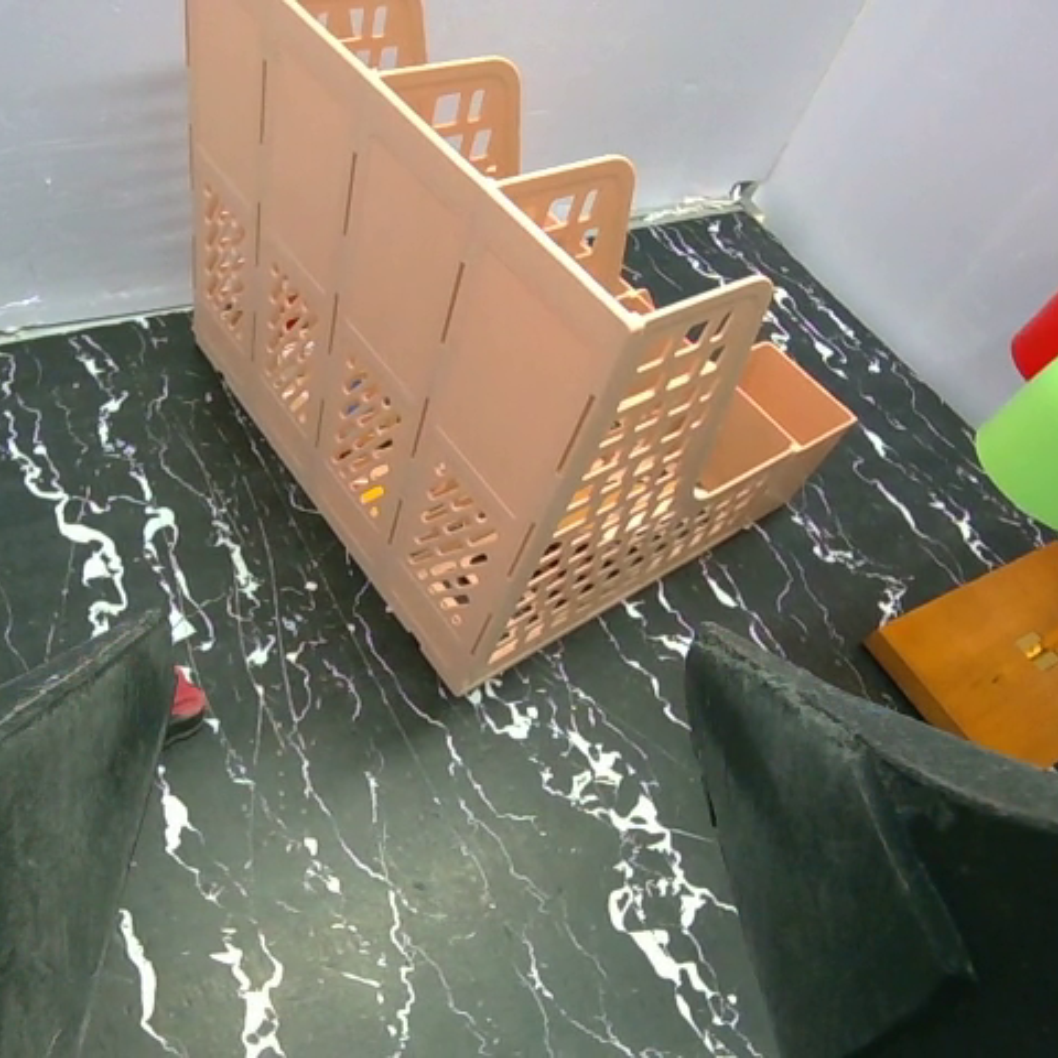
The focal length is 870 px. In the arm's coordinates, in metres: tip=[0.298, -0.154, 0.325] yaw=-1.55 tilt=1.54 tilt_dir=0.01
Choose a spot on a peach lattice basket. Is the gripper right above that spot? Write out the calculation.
Peach lattice basket: at (523, 439)
Where the gripper would land: (285, 989)
Error right in the picture ~ 0.061 m
Error up in the picture ~ 0.168 m
Picture right, in the arm's axes = (cos(yaw), sin(yaw)) = (cos(-1.55), sin(-1.55)) = (0.021, -1.000)
Picture up, in the arm's axes = (-sin(yaw), cos(yaw)) = (1.000, 0.021)
Move = error right * picture right + error up * picture up = 0.061 * (0.021, -1.000) + 0.168 * (1.000, 0.021) = (0.169, -0.057) m
Target = tip + move = (0.298, -0.154) + (0.169, -0.057) = (0.467, -0.211) m
Distance to move = sqrt(0.169**2 + (-0.057)**2) = 0.178 m
Lined up (within 0.02 m)? 0.178 >= 0.02, so no
